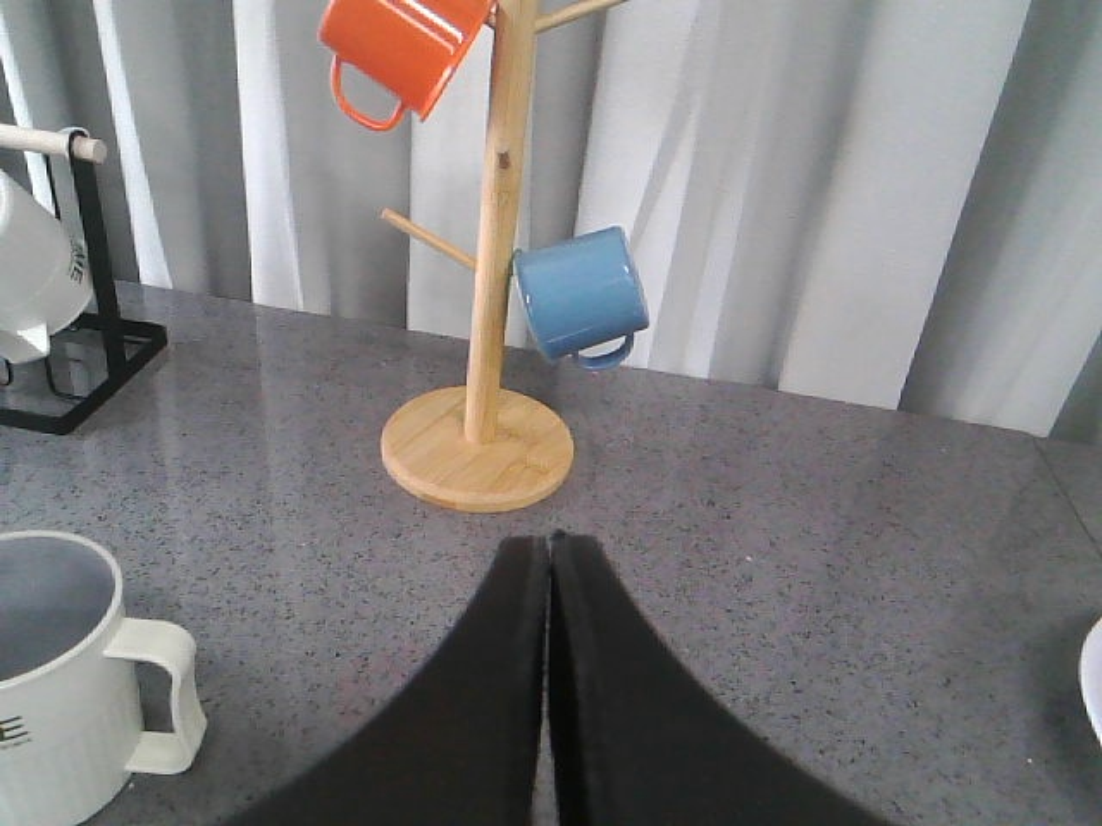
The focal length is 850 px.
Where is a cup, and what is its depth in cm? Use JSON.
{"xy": [579, 284], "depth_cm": 49.1}
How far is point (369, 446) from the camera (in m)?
0.580
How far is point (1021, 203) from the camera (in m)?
0.598
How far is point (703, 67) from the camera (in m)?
0.565
